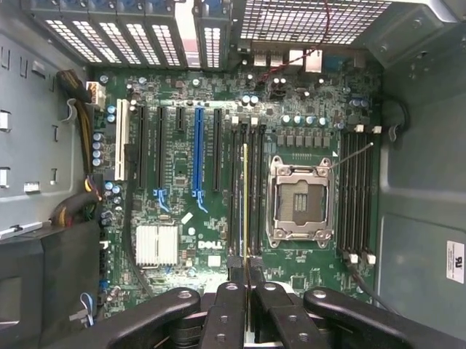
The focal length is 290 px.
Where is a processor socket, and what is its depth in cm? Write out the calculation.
Position in the image: (300, 190)
Endpoints: (299, 165), (299, 240)
Size in the image = 240 − 165 = 75 px
Actual size ≈ 8.4 cm
Depth = focal length × actual size / size in the image = 290 × 8.4 / 75 = 32.5 cm
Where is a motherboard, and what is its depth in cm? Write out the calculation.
Position in the image: (238, 174)
Endpoints: (104, 192), (377, 179)
Size in the image = √((377 − 104)² + (192 − 179)²) = 273 px
Actual size ≈ 30.5 cm
Depth = focal length × actual size / size in the image = 290 × 30.5 / 273 = 32.4 cm
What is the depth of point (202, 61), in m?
0.290
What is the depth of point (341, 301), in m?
0.097
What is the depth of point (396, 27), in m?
0.226
